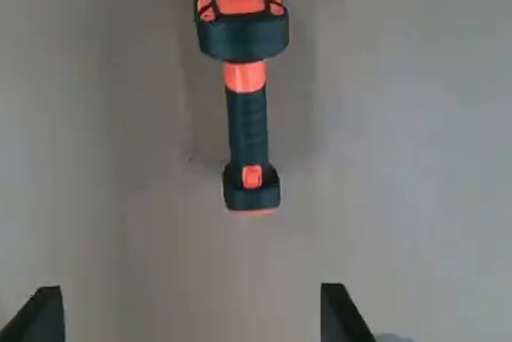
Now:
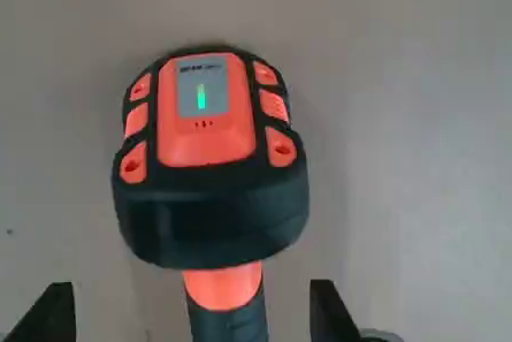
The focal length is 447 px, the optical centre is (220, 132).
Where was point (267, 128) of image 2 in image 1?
[270, 3]
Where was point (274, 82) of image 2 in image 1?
out of view
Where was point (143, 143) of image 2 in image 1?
[210, 7]
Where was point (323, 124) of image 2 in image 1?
[302, 19]
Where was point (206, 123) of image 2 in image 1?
out of view
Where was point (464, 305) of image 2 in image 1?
[382, 134]
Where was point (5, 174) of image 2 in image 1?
[117, 42]
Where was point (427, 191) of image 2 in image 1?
[361, 62]
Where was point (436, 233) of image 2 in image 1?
[366, 88]
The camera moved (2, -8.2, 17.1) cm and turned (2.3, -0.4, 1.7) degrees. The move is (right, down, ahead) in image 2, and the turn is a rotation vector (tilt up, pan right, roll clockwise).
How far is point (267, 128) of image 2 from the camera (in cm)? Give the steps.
In image 1: (270, 3)
Lens distortion: small
Without the rotation = (270, 3) rotated by (-2.3, 0.4, -1.7) degrees = (269, 21)
Disparity in y = 21 - 128 = -107 px
Pixels from centre = 21 - 132 = -111 px
Depth = (focal length * move down - pixels from centre * move ahead) / disparity = (447 * (-8.2) - (-111) * 17.1) / (-107) = (-3665.4 - (-1898.1)) / (-107) = -1767.3 / (-107) = 16.5 cm
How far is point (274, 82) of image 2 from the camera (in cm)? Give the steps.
In image 1: out of view, so can't triangulate
Depth: about 19.1 cm
